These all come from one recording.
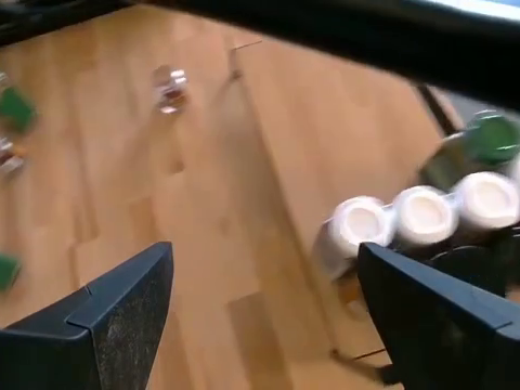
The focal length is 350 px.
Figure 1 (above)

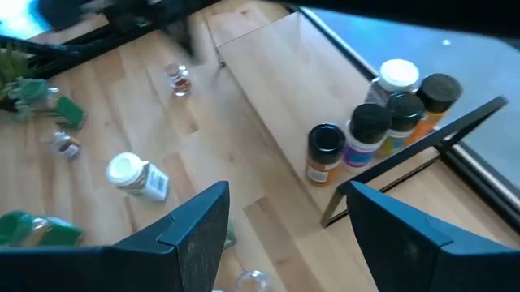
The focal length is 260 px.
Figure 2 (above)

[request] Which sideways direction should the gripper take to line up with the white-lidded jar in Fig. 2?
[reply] Left.
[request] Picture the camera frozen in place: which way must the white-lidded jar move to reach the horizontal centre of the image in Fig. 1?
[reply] Left.
